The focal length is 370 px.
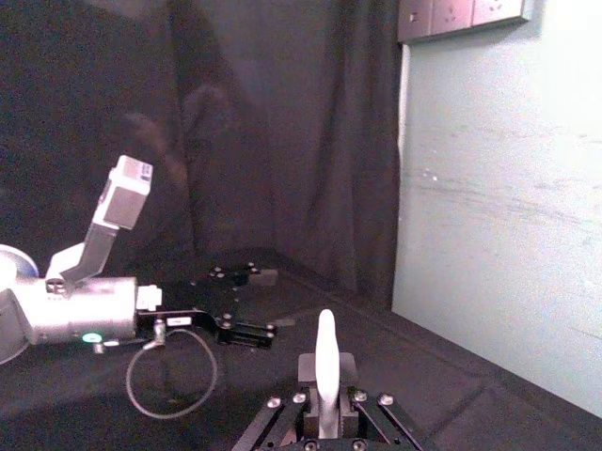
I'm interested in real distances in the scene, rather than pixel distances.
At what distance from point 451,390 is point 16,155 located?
76.8 cm

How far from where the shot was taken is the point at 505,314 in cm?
75.6

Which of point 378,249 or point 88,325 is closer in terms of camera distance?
point 88,325

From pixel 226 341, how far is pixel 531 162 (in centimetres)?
63.2

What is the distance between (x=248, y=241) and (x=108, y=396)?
523 mm

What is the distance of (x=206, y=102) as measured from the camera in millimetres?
752

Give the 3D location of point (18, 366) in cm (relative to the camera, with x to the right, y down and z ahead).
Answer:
(-34.7, 17.4, 45.2)

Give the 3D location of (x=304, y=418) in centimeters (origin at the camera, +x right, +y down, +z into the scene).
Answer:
(0.1, 6.4, 12.3)

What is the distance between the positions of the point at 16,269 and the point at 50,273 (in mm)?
47

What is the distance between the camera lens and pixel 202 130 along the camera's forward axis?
2.515 ft

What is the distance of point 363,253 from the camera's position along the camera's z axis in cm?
94.5

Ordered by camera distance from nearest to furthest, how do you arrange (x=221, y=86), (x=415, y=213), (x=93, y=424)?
(x=93, y=424)
(x=221, y=86)
(x=415, y=213)

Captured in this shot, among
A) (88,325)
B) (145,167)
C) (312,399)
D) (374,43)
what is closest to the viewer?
(312,399)

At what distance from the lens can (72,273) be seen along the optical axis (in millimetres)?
307

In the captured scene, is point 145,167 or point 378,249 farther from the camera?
point 378,249

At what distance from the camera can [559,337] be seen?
2.239 feet

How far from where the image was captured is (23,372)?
443mm

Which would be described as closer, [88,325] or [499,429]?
[88,325]

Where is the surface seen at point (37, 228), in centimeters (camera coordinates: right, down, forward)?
(-49.0, 0.5, 68.3)

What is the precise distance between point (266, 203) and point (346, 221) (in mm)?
206

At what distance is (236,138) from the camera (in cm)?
80.4

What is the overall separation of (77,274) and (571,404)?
0.51m

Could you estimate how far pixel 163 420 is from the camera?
37.6 cm
